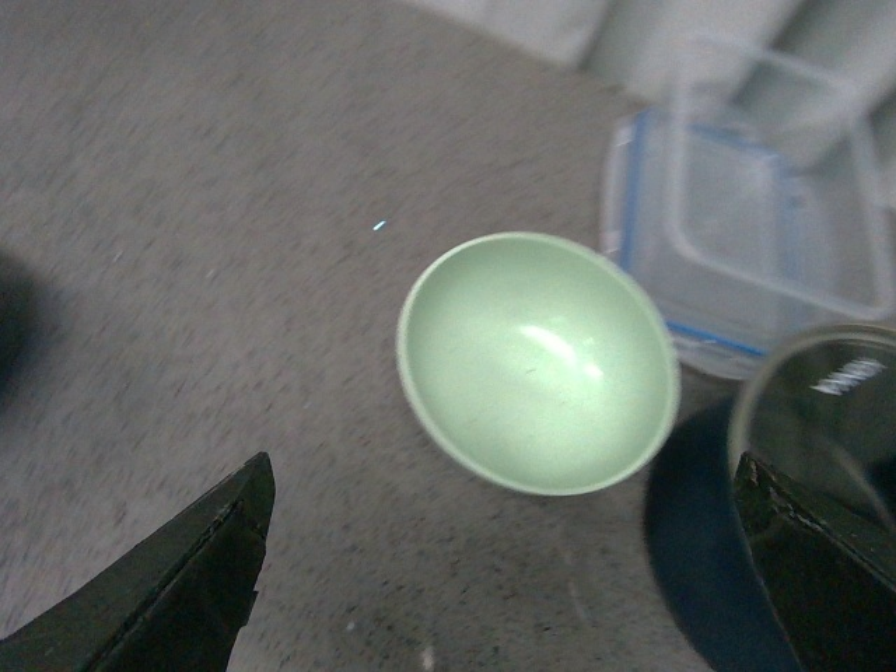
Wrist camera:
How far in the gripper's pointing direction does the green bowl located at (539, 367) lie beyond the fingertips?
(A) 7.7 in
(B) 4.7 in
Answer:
(A) 7.7 in
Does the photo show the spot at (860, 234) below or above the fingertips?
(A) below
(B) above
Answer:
(B) above
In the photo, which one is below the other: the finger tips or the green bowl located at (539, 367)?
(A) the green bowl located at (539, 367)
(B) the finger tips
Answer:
(B) the finger tips
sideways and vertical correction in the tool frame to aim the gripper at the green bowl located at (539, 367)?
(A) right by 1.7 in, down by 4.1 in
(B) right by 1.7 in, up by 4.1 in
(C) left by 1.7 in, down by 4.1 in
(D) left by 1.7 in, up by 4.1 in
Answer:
(A) right by 1.7 in, down by 4.1 in
